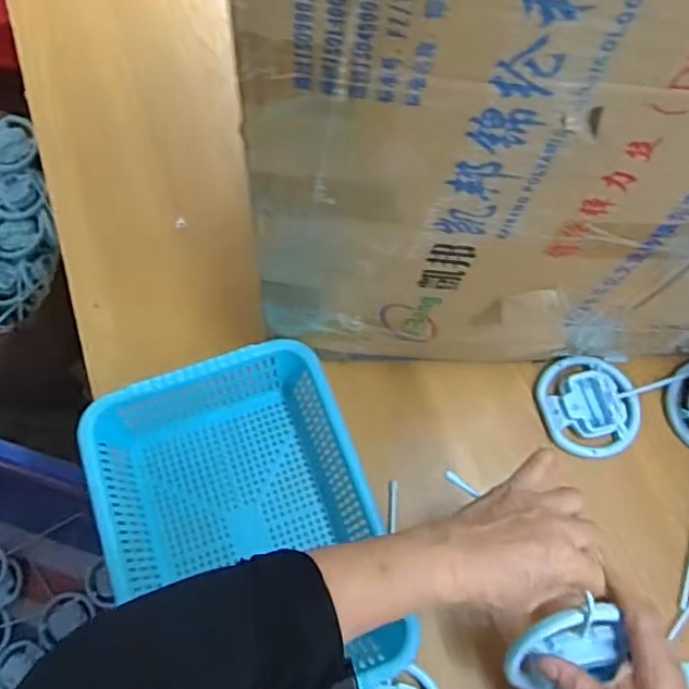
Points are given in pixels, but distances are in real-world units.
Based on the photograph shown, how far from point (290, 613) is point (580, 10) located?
34.2cm

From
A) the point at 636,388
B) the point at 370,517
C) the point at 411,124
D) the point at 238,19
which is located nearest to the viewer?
the point at 238,19

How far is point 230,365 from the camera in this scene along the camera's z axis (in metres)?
0.579

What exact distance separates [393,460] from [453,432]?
0.230ft

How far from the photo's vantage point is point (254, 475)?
0.621 meters

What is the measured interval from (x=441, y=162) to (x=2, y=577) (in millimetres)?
1314

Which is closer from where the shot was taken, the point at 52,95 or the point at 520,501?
the point at 520,501

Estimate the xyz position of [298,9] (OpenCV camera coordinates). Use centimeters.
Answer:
(-1.9, -13.7, 25.7)

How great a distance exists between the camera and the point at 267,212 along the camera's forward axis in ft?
1.308

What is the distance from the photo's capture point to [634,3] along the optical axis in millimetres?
241

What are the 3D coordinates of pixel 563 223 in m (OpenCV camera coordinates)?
(0.130, -0.072, 0.379)

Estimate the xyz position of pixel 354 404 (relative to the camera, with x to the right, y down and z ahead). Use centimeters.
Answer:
(1.0, 6.1, 64.9)

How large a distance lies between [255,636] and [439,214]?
27.1 cm

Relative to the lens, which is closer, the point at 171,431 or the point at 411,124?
the point at 411,124

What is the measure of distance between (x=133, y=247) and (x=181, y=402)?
202 millimetres

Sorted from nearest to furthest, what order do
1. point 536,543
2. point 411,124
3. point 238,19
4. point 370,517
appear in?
point 238,19, point 411,124, point 536,543, point 370,517

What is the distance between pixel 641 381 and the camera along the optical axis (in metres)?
0.691

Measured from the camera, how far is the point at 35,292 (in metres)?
1.138

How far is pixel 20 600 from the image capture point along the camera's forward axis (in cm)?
127.7

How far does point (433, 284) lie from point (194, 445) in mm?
297

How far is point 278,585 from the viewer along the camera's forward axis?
382mm

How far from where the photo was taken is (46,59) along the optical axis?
2.602ft

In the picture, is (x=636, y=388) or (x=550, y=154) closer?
(x=550, y=154)
